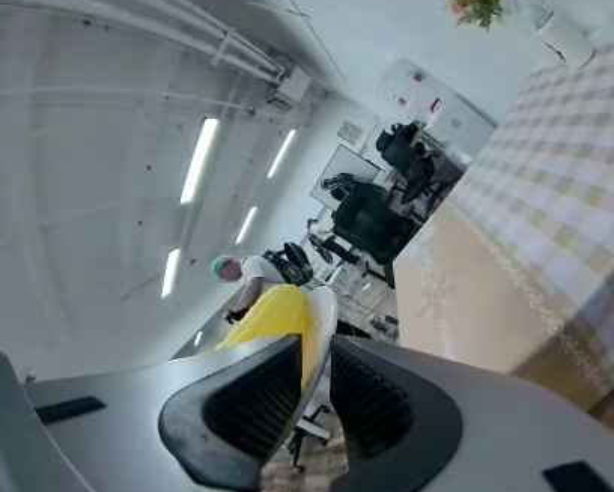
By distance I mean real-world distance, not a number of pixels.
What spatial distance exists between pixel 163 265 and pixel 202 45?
160.39 inches

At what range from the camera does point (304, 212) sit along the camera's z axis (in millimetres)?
5183

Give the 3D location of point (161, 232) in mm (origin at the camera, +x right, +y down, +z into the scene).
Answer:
(-2611, -200, 3695)

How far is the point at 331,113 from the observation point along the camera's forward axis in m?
4.58

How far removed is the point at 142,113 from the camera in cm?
204.6

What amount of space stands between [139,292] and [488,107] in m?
5.69

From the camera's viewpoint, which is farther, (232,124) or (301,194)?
(301,194)

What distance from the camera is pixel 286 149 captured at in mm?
4848

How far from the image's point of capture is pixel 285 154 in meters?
5.01

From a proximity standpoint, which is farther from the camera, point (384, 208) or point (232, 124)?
point (232, 124)

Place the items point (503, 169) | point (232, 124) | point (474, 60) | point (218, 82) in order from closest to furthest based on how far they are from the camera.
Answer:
1. point (503, 169)
2. point (474, 60)
3. point (218, 82)
4. point (232, 124)

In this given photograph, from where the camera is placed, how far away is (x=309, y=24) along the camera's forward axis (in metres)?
1.36

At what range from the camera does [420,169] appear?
231.2 centimetres

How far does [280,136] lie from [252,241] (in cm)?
269.8

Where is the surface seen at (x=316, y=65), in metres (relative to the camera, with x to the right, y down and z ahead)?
(0.121, -2.787, 2.851)

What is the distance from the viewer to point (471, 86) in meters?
0.87

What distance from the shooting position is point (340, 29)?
117.0cm

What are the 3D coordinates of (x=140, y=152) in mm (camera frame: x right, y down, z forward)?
(-2159, -1145, 2396)

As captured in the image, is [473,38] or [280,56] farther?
[280,56]

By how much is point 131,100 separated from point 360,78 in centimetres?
268.3

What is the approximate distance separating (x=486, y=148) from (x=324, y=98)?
5.06m

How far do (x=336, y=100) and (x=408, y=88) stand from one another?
12.975 feet

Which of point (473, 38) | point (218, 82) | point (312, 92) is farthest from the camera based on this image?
point (312, 92)
